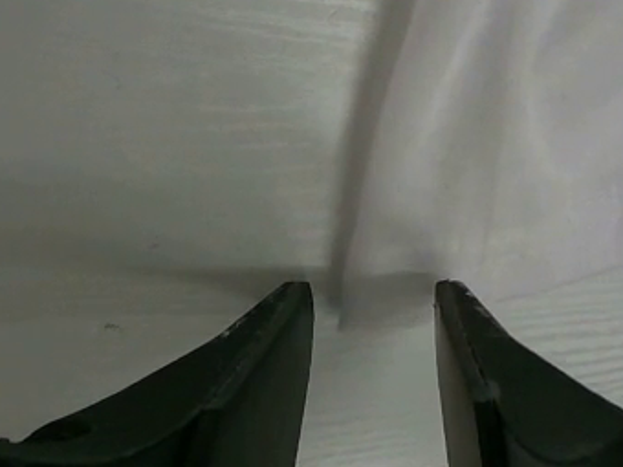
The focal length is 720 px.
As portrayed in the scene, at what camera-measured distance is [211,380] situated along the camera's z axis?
0.308 ft

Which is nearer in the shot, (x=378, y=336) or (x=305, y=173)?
(x=305, y=173)

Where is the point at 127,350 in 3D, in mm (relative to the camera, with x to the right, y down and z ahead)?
(-37, 24, 150)

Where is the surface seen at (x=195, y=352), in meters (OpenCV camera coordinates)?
(-0.016, 0.017, 0.105)

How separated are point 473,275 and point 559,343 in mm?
39

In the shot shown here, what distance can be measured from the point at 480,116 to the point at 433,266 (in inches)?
1.43

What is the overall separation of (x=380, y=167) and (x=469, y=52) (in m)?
0.03

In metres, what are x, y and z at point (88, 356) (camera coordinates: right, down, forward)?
(-0.044, 0.024, 0.148)

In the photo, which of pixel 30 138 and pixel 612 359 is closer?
pixel 30 138

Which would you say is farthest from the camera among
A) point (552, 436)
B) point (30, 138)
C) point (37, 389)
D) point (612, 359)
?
point (612, 359)

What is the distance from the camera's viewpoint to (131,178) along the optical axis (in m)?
0.14

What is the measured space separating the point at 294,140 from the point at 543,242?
0.07 meters

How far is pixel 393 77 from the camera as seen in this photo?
14.0 centimetres

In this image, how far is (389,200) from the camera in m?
0.15

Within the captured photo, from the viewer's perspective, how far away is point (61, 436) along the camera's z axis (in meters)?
0.07

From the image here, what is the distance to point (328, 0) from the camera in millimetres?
130

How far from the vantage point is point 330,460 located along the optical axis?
180mm

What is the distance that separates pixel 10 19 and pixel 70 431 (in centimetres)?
7.2

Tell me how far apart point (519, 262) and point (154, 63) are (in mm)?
96

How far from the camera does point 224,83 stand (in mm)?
132

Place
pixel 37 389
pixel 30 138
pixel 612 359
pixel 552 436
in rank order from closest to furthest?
pixel 552 436, pixel 30 138, pixel 37 389, pixel 612 359

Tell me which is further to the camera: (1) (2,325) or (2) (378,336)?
(2) (378,336)

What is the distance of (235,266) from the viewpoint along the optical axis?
0.15m
